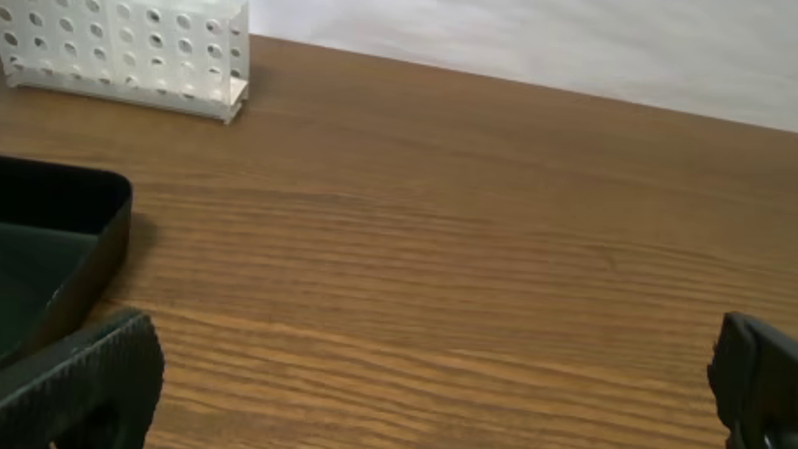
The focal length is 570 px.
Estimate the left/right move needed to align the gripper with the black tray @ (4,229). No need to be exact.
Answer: left 25 cm
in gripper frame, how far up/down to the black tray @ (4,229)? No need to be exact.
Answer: down 11 cm
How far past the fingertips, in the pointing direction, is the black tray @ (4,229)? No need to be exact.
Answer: 19 cm
